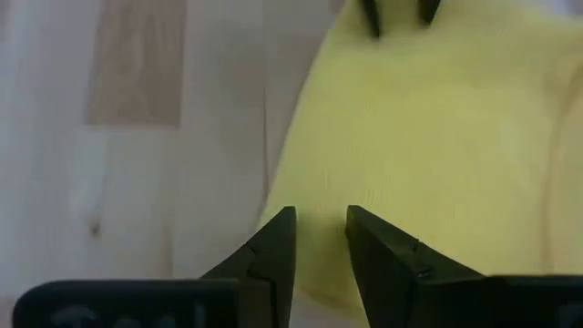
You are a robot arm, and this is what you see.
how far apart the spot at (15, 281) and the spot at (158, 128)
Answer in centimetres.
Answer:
9.1
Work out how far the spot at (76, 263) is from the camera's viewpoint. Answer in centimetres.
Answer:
13.3
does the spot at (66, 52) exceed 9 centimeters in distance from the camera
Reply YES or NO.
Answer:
YES
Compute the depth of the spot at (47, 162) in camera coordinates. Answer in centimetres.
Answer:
14.6
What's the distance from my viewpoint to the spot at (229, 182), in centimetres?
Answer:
15.3
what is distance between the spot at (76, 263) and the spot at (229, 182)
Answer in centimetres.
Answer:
7.7
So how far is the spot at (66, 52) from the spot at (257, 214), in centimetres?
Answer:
14.2
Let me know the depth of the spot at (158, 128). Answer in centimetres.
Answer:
15.8
